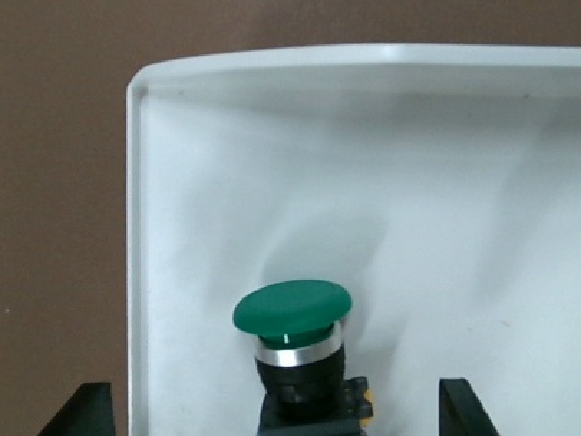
1. what depth is the button at (294, 377) at
Tell me briefly.
About 173 millimetres.
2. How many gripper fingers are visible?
Two gripper fingers are visible.
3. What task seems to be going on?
The gripper seems to be reaching for a push button in a white tray.
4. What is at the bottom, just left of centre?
A green push button
